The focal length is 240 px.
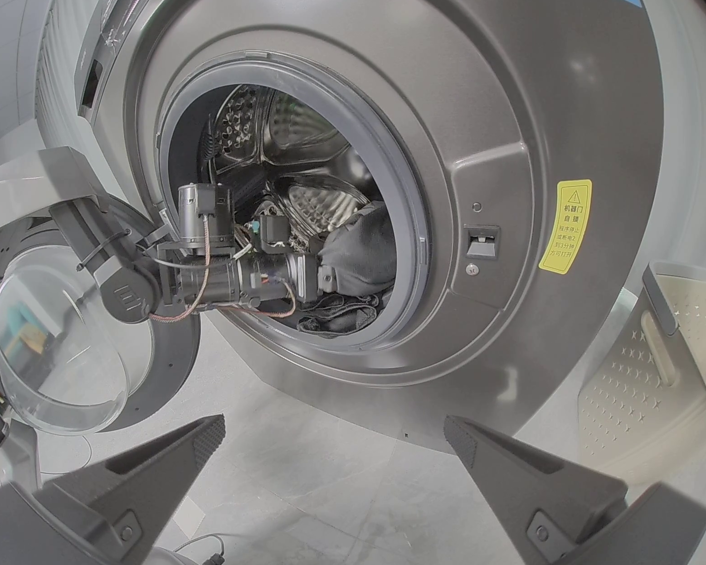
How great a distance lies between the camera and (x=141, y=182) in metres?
0.239

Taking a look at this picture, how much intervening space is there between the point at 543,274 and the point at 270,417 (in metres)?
0.640

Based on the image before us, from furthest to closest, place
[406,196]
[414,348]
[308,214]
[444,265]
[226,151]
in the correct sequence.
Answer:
1. [308,214]
2. [226,151]
3. [414,348]
4. [444,265]
5. [406,196]

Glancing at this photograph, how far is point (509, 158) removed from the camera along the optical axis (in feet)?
0.323

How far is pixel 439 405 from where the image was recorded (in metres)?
0.265

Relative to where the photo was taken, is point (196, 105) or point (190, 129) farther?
point (190, 129)

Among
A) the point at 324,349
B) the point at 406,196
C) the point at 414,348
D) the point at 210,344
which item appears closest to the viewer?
the point at 406,196

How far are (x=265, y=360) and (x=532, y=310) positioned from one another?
1.526 ft

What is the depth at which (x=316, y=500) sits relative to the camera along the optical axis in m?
0.358

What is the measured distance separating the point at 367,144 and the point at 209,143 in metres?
0.226

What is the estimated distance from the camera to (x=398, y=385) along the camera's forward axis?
0.275 meters

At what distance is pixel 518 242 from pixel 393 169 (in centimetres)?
8.2

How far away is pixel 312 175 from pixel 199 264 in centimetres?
35.5

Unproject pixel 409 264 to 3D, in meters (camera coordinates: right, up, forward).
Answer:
(0.039, 0.013, 0.161)

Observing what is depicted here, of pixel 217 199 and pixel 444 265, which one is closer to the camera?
pixel 444 265

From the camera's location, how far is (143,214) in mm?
269

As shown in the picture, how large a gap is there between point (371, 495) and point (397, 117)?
55.8 centimetres

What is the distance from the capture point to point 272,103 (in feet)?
1.354

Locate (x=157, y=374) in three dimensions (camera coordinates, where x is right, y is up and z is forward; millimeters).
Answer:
(-353, -165, 321)

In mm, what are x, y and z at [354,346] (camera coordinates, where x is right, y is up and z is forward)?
(3, -75, 270)

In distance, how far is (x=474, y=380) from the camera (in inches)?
8.19

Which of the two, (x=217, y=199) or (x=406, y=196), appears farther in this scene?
(x=217, y=199)

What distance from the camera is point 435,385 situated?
0.795ft
